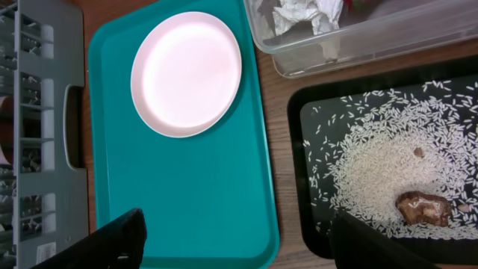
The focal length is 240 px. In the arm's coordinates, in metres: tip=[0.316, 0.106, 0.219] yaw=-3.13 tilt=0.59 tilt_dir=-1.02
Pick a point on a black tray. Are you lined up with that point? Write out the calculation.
Black tray: pixel (444, 251)
Where the gripper would land: (295, 173)
Gap right in the image ≈ 0.149 m
Gap up in the image ≈ -0.075 m
Image right, in the arm's axes = (cos(yaw), sin(yaw)) = (cos(-3.13), sin(-3.13)) = (-1.000, -0.012)
Image up, in the arm's axes = (-sin(yaw), cos(yaw)) = (0.012, -1.000)
Move = gap right × image right + gap up × image up = 0.149 × (-1.000, -0.012) + (-0.075) × (0.012, -1.000) = (-0.150, 0.073) m
Target = tip + move = (0.316, 0.106) + (-0.150, 0.073) = (0.166, 0.179) m
Distance to move = √((-0.150)² + 0.073²) = 0.167 m
Lined up (within 0.02 m)? 0.167 ≥ 0.02, so no
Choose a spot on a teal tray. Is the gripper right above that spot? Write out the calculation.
Teal tray: pixel (196, 178)
Where the gripper would land: (295, 173)
Gap right in the image ≈ -0.142 m
Gap up in the image ≈ -0.013 m
Image right, in the arm's axes = (cos(yaw), sin(yaw)) = (cos(-3.13), sin(-3.13)) = (-1.000, -0.012)
Image up, in the arm's axes = (-sin(yaw), cos(yaw)) = (0.012, -1.000)
Move = gap right × image right + gap up × image up = -0.142 × (-1.000, -0.012) + (-0.013) × (0.012, -1.000) = (0.142, 0.015) m
Target = tip + move = (0.316, 0.106) + (0.142, 0.015) = (0.458, 0.121) m
Distance to move = √(0.142² + 0.015²) = 0.143 m
Lined up (within 0.02 m)? 0.143 ≥ 0.02, so no
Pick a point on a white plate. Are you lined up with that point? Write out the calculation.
White plate: pixel (187, 64)
Where the gripper would land: (295, 173)
Gap right in the image ≈ -0.159 m
Gap up in the image ≈ 0.159 m
Image right, in the arm's axes = (cos(yaw), sin(yaw)) = (cos(-3.13), sin(-3.13)) = (-1.000, -0.012)
Image up, in the arm's axes = (-sin(yaw), cos(yaw)) = (0.012, -1.000)
Move = gap right × image right + gap up × image up = -0.159 × (-1.000, -0.012) + 0.159 × (0.012, -1.000) = (0.161, -0.157) m
Target = tip + move = (0.316, 0.106) + (0.161, -0.157) = (0.477, -0.051) m
Distance to move = √(0.161² + (-0.157)²) = 0.225 m
Lined up (within 0.02 m)? 0.225 ≥ 0.02, so no
